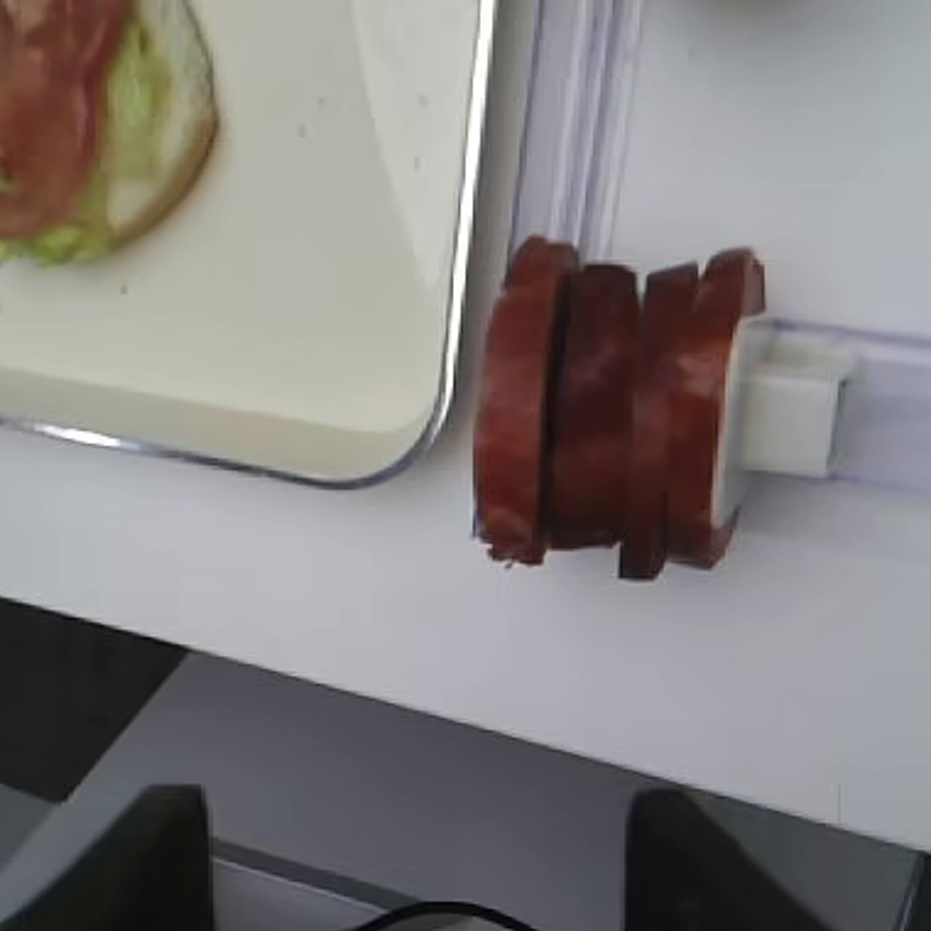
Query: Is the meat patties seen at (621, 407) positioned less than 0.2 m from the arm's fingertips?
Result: yes
